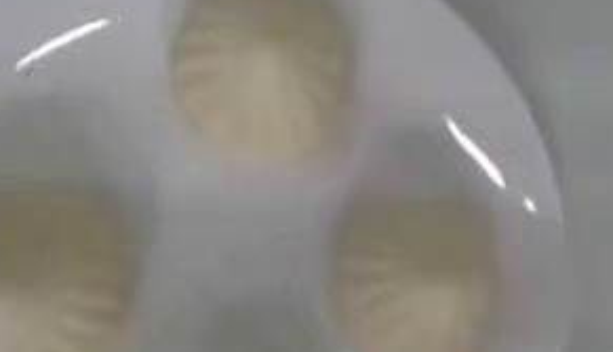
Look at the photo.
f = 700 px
[request] Where along the depth axis is the baozi located at x=411, y=277, counting from the camera in mm? No need to be exact. Just the number.
[reply] 331
[request] What depth would a depth sensor at the camera report for the point at x=525, y=17 in mm? No need to be exact. Just the number.
[reply] 368
[request] Range to the point at x=268, y=70 in mm? No need to be exact. Just the number.
[reply] 323
